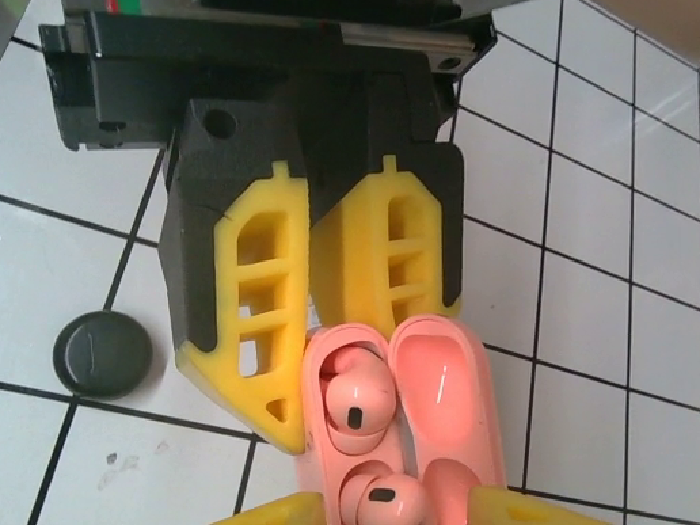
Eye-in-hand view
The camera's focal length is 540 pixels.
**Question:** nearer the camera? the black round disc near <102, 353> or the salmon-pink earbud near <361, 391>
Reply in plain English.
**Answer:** Comparing how far the black round disc near <102, 353> and the salmon-pink earbud near <361, 391> are from the camera, the nearer is the salmon-pink earbud.

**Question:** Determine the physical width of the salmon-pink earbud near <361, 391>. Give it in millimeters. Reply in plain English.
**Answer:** The salmon-pink earbud near <361, 391> is roughly 14 mm across.

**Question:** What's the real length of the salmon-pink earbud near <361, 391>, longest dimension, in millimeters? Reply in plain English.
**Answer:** Tip to tip, the salmon-pink earbud near <361, 391> measures about 22 mm.

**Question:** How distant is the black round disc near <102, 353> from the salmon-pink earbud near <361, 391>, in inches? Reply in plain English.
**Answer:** Taking depth into account, the salmon-pink earbud near <361, 391> and the black round disc near <102, 353> are 9.0 in apart.

